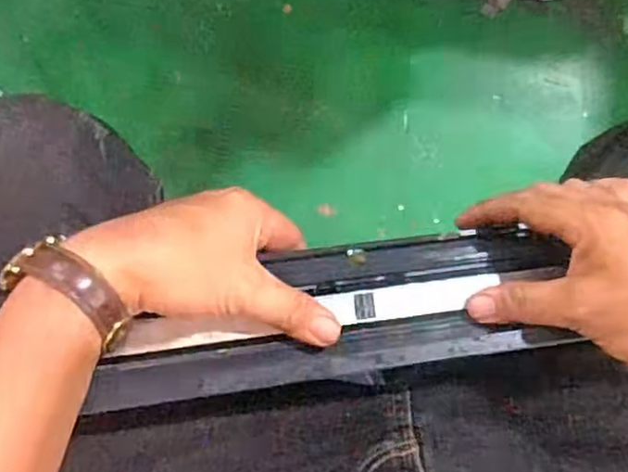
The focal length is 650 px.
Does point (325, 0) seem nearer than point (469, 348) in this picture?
No

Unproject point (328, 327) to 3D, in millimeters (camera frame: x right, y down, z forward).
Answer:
(9, 51, 376)

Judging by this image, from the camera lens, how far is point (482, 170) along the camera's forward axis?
111.7 cm

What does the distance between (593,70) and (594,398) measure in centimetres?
88.6

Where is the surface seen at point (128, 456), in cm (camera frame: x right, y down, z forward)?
(-10.9, 12.9, 41.0)

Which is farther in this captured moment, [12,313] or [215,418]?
[215,418]

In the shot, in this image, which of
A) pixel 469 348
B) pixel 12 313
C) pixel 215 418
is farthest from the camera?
pixel 215 418

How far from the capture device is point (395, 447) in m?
0.41

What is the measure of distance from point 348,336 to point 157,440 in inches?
5.25

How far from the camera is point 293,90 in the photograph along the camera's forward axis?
1.16 meters

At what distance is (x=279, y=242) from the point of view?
0.40m

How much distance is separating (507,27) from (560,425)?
2.992 feet

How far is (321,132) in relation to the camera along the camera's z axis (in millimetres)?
1108

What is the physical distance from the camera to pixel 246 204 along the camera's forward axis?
1.242ft

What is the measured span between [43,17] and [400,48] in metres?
0.63

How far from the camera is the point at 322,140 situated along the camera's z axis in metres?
1.11

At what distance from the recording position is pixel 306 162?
110.8 cm

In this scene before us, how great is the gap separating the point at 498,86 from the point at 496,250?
0.85m

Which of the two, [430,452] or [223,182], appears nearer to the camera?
[430,452]

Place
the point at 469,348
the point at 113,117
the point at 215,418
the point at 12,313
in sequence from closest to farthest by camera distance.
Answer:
the point at 12,313 → the point at 469,348 → the point at 215,418 → the point at 113,117

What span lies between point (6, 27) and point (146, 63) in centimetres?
23.0

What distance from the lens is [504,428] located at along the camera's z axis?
0.42 meters

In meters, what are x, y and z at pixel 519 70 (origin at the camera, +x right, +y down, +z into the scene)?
(0.381, -0.306, 1.162)
